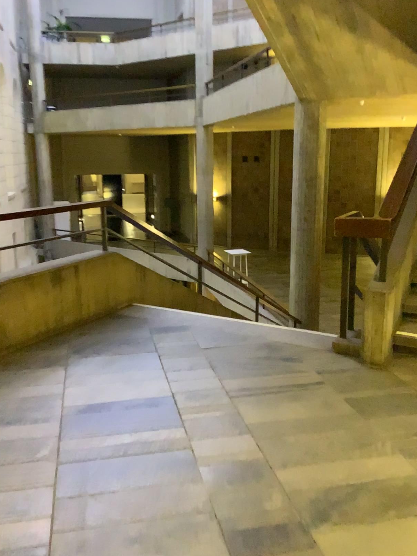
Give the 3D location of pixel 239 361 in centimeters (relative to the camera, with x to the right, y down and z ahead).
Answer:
(20, 54, 357)

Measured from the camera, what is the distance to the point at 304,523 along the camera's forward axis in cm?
202

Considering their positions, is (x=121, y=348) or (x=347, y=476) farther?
(x=121, y=348)

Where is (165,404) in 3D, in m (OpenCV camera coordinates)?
(-0.23, 0.68, 2.95)

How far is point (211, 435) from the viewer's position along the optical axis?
263 cm

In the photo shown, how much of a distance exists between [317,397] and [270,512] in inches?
41.3

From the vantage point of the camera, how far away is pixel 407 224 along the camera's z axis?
3.48m

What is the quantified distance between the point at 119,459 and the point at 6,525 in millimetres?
560

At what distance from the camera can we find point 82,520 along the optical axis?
2.03m

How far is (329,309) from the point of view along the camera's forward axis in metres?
4.29

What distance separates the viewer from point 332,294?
4345 mm

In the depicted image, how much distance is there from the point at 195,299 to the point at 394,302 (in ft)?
6.21

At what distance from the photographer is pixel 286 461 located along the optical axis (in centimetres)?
242

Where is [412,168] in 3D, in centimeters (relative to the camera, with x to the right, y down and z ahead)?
(128, -69, 345)

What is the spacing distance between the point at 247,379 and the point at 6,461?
1438 mm

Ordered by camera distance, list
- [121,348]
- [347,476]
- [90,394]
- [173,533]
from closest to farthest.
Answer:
[173,533] < [347,476] < [90,394] < [121,348]

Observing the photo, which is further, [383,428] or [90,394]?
[90,394]

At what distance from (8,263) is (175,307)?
60.2 inches

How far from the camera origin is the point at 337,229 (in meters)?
3.57

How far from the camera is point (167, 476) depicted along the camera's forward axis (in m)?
2.30

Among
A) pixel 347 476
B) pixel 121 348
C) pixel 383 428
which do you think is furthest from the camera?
pixel 121 348

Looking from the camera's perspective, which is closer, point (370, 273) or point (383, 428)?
point (383, 428)

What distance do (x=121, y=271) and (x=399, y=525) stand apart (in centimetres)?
328
